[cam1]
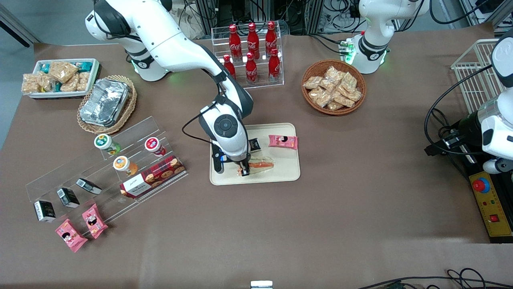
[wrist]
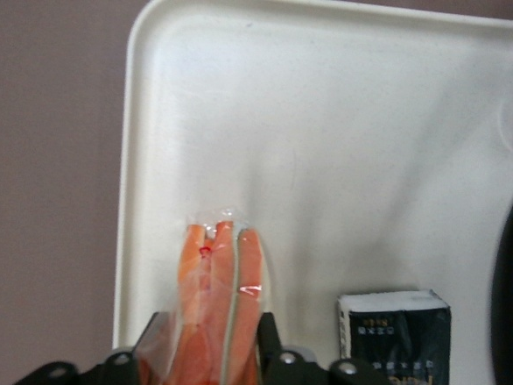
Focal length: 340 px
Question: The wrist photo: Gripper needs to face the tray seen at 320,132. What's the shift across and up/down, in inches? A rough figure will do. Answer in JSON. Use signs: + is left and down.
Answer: {"left_in": -2, "down_in": -4}

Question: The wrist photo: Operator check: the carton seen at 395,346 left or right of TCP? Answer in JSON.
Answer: {"result": "right"}

